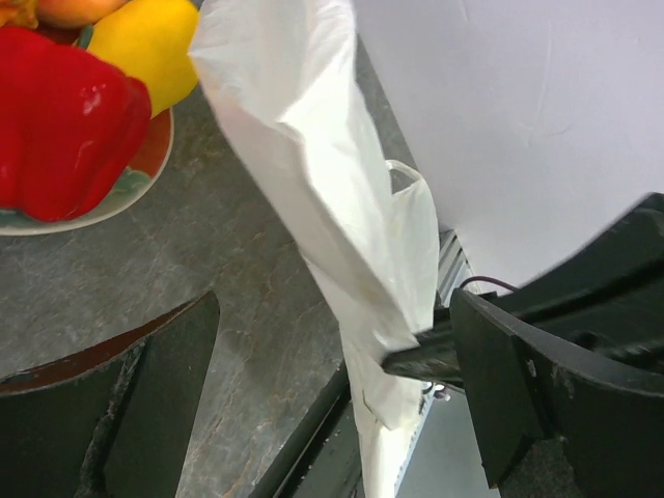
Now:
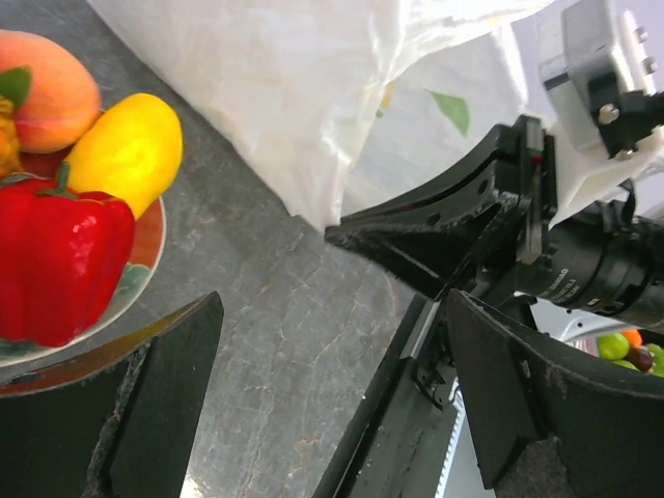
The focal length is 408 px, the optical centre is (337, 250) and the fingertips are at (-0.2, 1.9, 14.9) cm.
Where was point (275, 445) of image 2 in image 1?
[248, 394]
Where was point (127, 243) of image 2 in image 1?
[139, 131]
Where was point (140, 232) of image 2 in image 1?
[145, 142]
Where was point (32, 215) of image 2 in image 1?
[49, 60]
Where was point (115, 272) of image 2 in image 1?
[118, 161]
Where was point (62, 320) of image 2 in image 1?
[55, 194]
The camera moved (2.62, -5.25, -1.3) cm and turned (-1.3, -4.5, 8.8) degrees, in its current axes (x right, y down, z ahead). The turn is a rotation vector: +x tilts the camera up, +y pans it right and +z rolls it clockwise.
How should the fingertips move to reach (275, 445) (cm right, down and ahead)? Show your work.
Match in image 1: (248, 394)
Lens distortion: small
Without the rotation = (248, 394) rotated by (1.3, 4.5, -8.8) degrees = (303, 391)
Parallax in y = 391 - 445 = -54 px
Pixels from centre = 391 - 250 = 141 px
Depth = (focal length × move down - pixels from centre × move ahead) / parallax = (408 × (-5.25) - 141 × (-1.3)) / (-54) = (-2142 - (-183.3)) / (-54) = -1958.7 / (-54) = 36.3 cm
Right of the camera ≈ -5.6 cm
Down from the camera ≈ 17.5 cm
From the fingertips = (right, down, depth) - fingertips = (-5.6, 17.5, 36.3) - (-0.2, 1.9, 14.9) = (-5.4, 15.6, 21.4) cm
Between the fingers? no
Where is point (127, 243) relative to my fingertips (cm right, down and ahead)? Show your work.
Match in image 1: (139, 131)
Lens distortion: small
Without the rotation = (139, 131) rotated by (1.3, 4.5, -8.8) degrees = (160, 154)
Parallax in y = 154 - 243 = -89 px
Pixels from centre = 154 - 250 = -96 px
Depth = (focal length × move down - pixels from centre × move ahead) / parallax = (408 × (-5.25) - (-96) × (-1.3)) / (-89) = (-2142 - 124.8) / (-89) = -2266.8 / (-89) = 25.5 cm
Right of the camera = (x - centre x) × depth / focal length = (127 - 337) × 25.5 / 408 = -13.1 cm
Down from the camera = (y - centre y) × depth / focal length = (243 - 250) × 25.5 / 408 = -0.4 cm
From the fingertips = (right, down, depth) - fingertips = (-13.1, -0.4, 25.5) - (-0.2, 1.9, 14.9) = (-12.9, -2.3, 10.6) cm
Between the fingers? no
